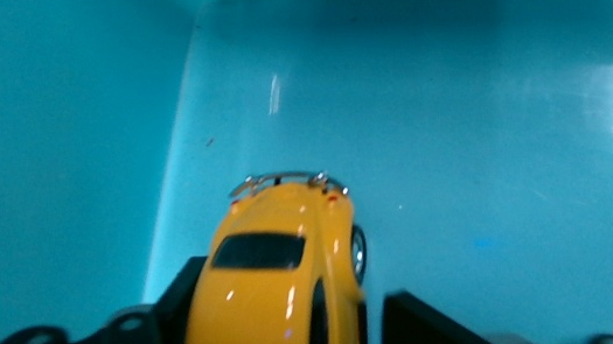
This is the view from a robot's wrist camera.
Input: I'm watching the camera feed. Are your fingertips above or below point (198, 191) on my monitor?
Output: Below.
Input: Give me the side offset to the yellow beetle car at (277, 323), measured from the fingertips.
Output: Left 0.3cm.
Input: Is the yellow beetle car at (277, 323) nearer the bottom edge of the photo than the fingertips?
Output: Yes.
